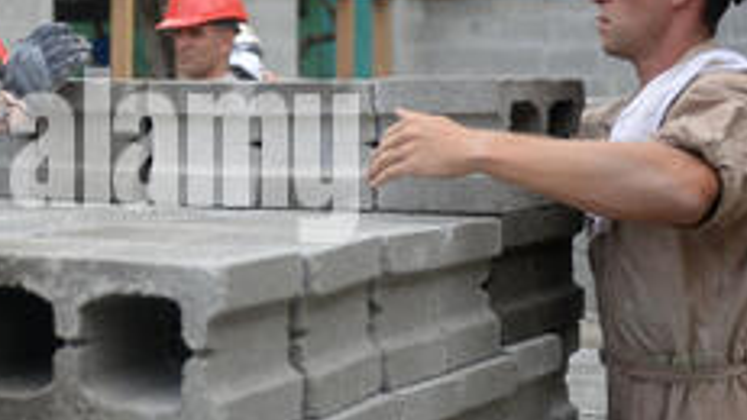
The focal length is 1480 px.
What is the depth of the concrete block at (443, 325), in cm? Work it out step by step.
Edge pixels: (375, 335), (494, 312)
True size ≈ 24.6 cm
Size in pixels = √((494 − 375)² + (335 − 312)²) = 121 px
Distance = focal length × true size ÷ size in pixels = 1480 × 24.6 ÷ 121 = 300.9 cm
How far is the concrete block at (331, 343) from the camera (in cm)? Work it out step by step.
Edge pixels: (325, 294), (346, 408)
True size ≈ 20.9 cm
Size in pixels = √((346 − 325)² + (408 − 294)²) = 116 px
Distance = focal length × true size ÷ size in pixels = 1480 × 20.9 ÷ 116 = 266.7 cm
